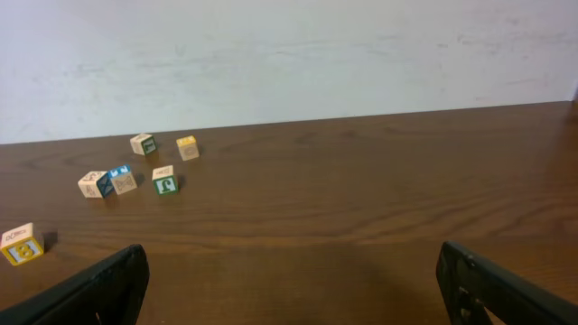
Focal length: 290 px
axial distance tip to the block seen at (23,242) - 18.5 centimeters
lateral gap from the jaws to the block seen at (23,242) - left: 29.7 centimeters
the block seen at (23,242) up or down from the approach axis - down
